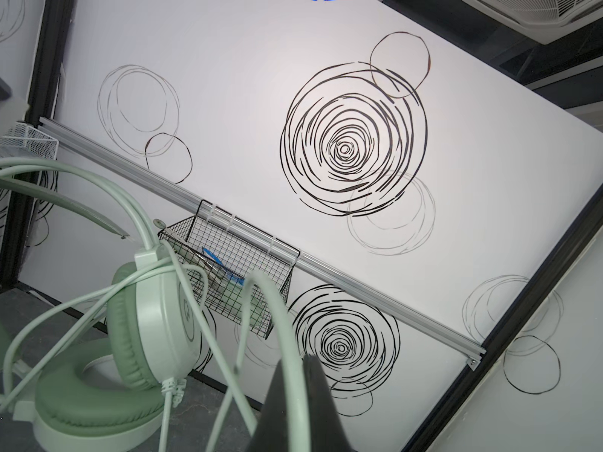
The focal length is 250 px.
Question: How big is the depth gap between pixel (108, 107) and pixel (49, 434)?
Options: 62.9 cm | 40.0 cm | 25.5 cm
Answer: 40.0 cm

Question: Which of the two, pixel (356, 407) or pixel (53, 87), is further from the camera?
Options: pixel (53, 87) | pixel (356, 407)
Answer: pixel (356, 407)

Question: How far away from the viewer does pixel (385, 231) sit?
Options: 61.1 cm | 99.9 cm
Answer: 61.1 cm

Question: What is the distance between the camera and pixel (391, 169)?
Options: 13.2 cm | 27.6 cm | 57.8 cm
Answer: 57.8 cm

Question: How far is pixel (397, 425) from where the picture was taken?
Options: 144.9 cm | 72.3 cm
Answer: 72.3 cm

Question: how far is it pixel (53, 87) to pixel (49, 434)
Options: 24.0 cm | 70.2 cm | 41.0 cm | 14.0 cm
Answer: 70.2 cm

